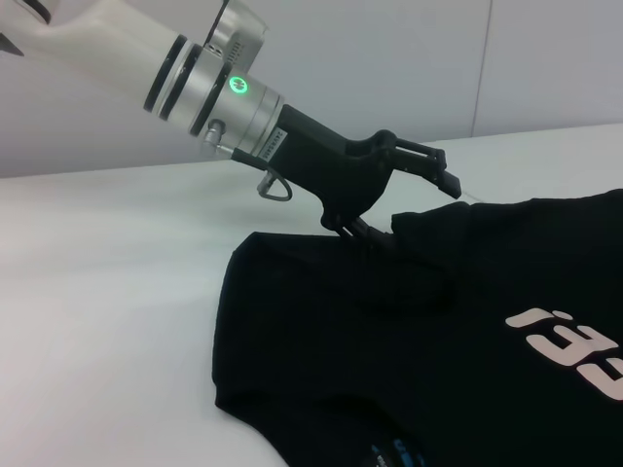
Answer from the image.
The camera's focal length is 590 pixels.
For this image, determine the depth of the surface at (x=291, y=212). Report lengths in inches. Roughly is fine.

Approx. 23 in

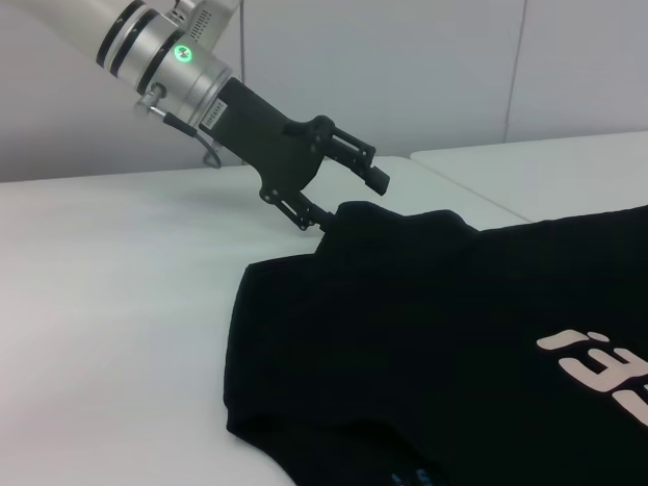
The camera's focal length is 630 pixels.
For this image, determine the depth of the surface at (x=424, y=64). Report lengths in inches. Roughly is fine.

Approx. 32 in

